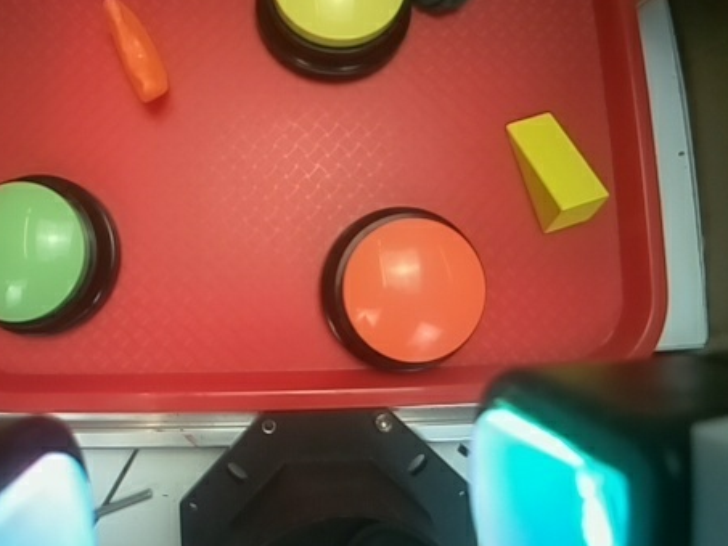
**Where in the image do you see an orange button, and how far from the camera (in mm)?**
(412, 288), 268 millimetres

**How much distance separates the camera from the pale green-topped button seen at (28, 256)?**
240 millimetres

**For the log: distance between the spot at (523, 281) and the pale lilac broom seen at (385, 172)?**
This photo doesn't show any pale lilac broom.

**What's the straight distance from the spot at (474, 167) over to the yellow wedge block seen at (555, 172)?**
44 millimetres

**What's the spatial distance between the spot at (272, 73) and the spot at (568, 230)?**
200 millimetres

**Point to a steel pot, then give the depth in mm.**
I can't answer that: there isn't a steel pot in the photo.

